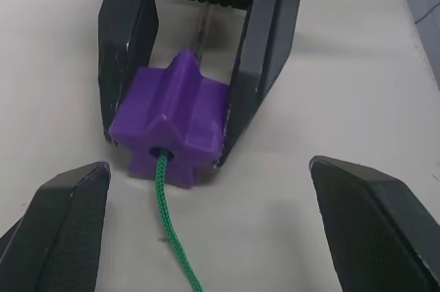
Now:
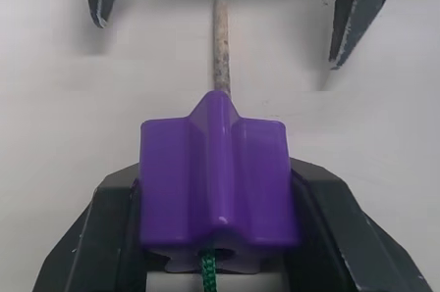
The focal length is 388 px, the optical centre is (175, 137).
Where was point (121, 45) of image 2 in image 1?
hidden
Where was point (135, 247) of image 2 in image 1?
on the gripper
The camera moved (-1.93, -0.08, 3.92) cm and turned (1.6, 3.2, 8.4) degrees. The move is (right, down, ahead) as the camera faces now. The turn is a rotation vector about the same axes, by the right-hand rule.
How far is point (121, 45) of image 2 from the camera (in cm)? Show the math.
Match in image 1: hidden, so can't triangulate
Depth ≈ 12.8 cm
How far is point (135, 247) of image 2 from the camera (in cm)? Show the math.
Match in image 1: it moves with the camera, so can't triangulate
Depth ≈ 6.9 cm
